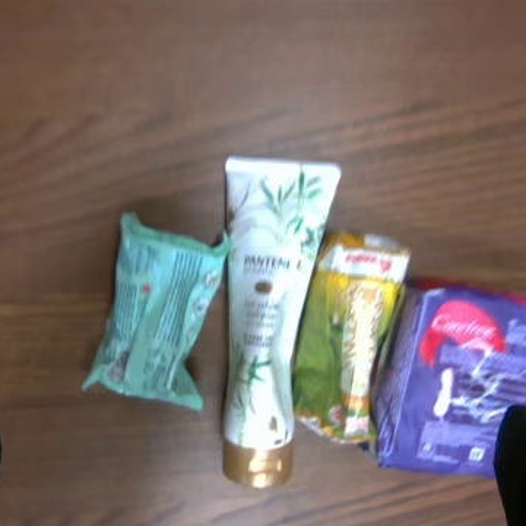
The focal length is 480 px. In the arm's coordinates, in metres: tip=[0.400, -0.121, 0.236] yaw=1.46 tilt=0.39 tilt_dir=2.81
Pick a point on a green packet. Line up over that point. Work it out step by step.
Green packet: pixel (170, 268)
Where the gripper would land: (207, 290)
Error right in the picture ~ -0.025 m
Error up in the picture ~ 0.014 m
Picture right, in the arm's axes = (cos(yaw), sin(yaw)) = (cos(1.46), sin(1.46)) = (0.111, 0.994)
Picture up, in the arm's axes = (-sin(yaw), cos(yaw)) = (-0.994, 0.111)
Move = error right * picture right + error up * picture up = -0.025 * (0.111, 0.994) + 0.014 * (-0.994, 0.111) = (-0.017, -0.023) m
Goal = tip + move = (0.400, -0.121) + (-0.017, -0.023) = (0.383, -0.144) m
Distance to move = sqrt((-0.017)**2 + (-0.023)**2) = 0.029 m
Lined up before moving (within 0.02 m)? 0.029 >= 0.02, so no
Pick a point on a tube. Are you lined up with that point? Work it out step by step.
Tube: pixel (281, 190)
Where the gripper would land: (207, 290)
Error right in the picture ~ 0.047 m
Error up in the picture ~ 0.065 m
Picture right, in the arm's axes = (cos(yaw), sin(yaw)) = (cos(1.46), sin(1.46)) = (0.111, 0.994)
Picture up, in the arm's axes = (-sin(yaw), cos(yaw)) = (-0.994, 0.111)
Move = error right * picture right + error up * picture up = 0.047 * (0.111, 0.994) + 0.065 * (-0.994, 0.111) = (-0.059, 0.054) m
Goal = tip + move = (0.400, -0.121) + (-0.059, 0.054) = (0.341, -0.067) m
Distance to move = sqrt((-0.059)**2 + 0.054**2) = 0.080 m
Lined up (within 0.02 m)? 0.080 >= 0.02, so no
